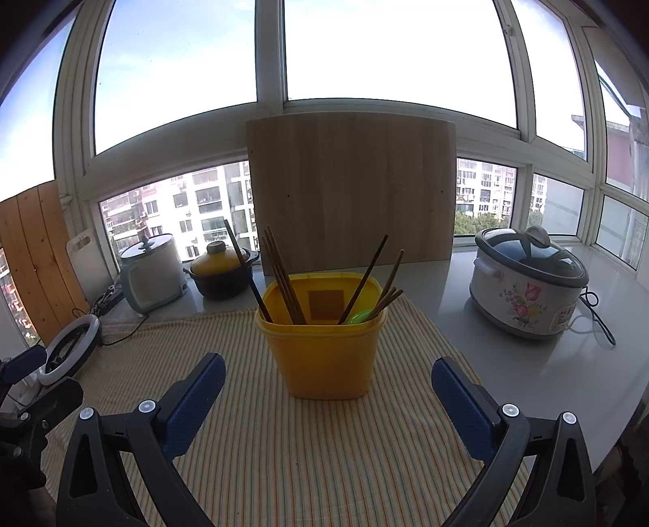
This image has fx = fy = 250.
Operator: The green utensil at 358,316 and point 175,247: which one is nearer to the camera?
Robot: The green utensil at 358,316
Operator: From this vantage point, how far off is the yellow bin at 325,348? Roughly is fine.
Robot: 25 cm
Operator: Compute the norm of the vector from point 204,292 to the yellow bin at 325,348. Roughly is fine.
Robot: 43 cm
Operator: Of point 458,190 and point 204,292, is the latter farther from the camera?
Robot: No
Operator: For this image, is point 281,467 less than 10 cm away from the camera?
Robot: No
